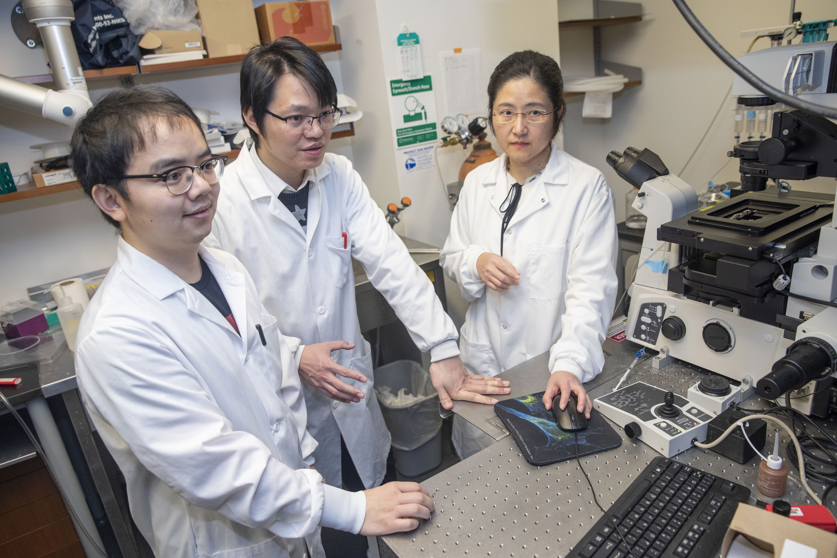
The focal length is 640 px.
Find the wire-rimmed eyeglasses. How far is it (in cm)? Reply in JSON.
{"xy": [186, 174], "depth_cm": 106.2}
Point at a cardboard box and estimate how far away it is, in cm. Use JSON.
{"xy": [171, 41], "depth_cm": 198.4}
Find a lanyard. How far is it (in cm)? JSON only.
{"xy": [509, 210], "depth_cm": 165.3}
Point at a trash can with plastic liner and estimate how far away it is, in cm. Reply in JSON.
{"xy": [410, 416], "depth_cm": 212.4}
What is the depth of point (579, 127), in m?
3.144
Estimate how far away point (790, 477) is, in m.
1.023
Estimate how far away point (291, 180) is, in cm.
159.5
